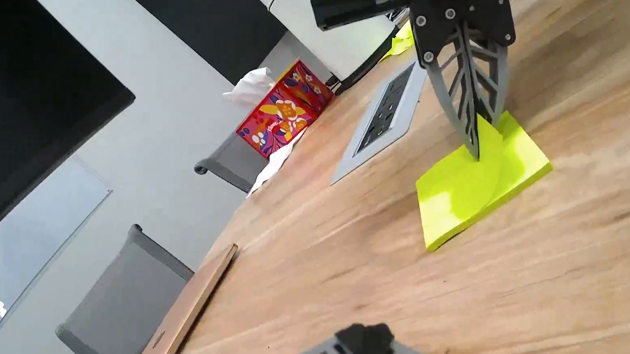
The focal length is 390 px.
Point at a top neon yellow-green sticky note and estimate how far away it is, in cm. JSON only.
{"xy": [460, 188], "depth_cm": 22.3}
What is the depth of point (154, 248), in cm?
114.6
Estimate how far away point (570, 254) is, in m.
0.144
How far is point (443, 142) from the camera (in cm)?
29.4
